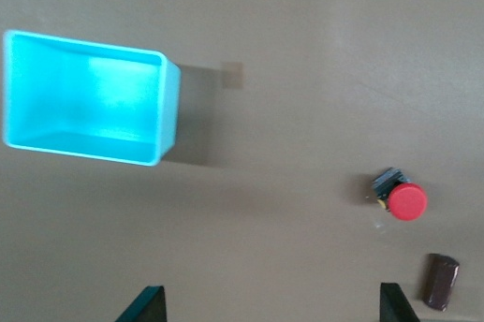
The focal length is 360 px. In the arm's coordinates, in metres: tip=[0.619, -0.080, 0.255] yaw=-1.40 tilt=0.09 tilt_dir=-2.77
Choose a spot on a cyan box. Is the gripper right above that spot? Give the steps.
Cyan box: pixel (90, 100)
Where the gripper would land: (284, 169)
Offset right in the image ≈ -0.216 m
Offset up in the image ≈ 0.085 m
Image right, in the arm's axes = (cos(yaw), sin(yaw)) = (cos(-1.40), sin(-1.40)) = (0.170, -0.985)
Image up, in the arm's axes = (-sin(yaw), cos(yaw)) = (0.985, 0.170)
Move = offset right × image right + offset up × image up = -0.216 × (0.170, -0.985) + 0.085 × (0.985, 0.170) = (0.047, 0.227) m
New position = tip + move = (0.619, -0.080) + (0.047, 0.227) = (0.666, 0.147) m
Distance to move = √(0.047² + 0.227²) = 0.232 m
Lined up (within 0.02 m)? 0.232 ≥ 0.02, so no
